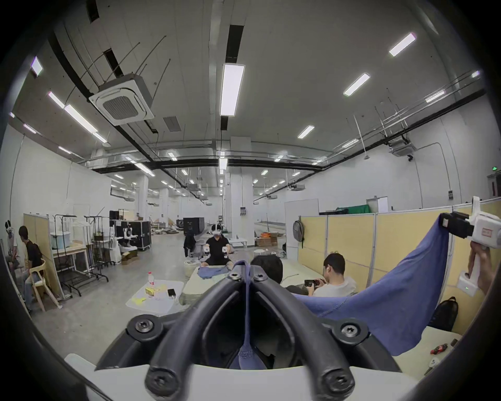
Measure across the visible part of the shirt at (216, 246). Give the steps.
Actual size ≈ 42.4 cm
Opposite edges: (209, 249), (228, 242)
Apparent size = √((228 − 209)² + (249 − 242)²) = 20 px
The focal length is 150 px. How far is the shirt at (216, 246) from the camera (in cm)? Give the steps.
Distance from the camera = focal length × actual size ÷ apparent size = 150 × 42.4 ÷ 20 = 318.0 cm
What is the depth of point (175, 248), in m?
5.688
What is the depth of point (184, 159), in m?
5.530
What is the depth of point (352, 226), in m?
1.732
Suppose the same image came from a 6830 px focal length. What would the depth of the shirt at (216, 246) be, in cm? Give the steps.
Distance from the camera = focal length × actual size ÷ apparent size = 6830 × 42.4 ÷ 20 = 14479.6 cm
